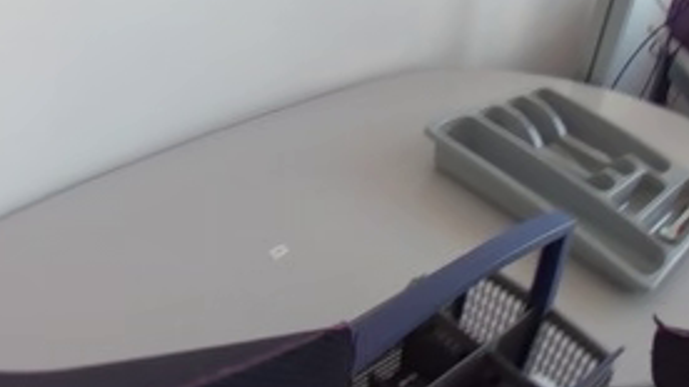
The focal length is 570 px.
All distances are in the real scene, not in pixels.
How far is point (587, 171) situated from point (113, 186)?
0.670 m

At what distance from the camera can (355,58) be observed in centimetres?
95.1

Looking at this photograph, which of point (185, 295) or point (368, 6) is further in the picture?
point (368, 6)

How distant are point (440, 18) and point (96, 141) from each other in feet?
2.176

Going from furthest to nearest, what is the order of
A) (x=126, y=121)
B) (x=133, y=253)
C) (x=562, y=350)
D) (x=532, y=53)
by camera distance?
(x=532, y=53) > (x=126, y=121) > (x=133, y=253) > (x=562, y=350)

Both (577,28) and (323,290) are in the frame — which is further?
(577,28)

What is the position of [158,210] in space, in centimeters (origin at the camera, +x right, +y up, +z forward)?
(-23.1, -2.1, 67.1)

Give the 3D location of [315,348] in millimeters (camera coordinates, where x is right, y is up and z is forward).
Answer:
(-5, -25, 91)

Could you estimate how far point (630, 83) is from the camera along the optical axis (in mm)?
1512

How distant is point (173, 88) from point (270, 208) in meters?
0.231

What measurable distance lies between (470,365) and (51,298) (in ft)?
1.451

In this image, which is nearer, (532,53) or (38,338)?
(38,338)

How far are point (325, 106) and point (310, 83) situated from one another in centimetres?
5.1

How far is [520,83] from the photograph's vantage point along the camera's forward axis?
3.351ft

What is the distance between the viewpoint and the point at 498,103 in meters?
0.810

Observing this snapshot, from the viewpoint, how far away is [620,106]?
3.212 ft

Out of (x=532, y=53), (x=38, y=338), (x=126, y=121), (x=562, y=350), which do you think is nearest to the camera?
(x=562, y=350)

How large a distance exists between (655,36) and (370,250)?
4.223 feet

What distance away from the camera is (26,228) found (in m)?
0.630

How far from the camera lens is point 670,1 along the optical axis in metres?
1.414

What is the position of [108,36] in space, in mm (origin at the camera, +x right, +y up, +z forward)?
(-306, 189, 652)

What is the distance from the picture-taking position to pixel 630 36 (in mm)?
1410

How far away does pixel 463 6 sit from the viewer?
105.2cm
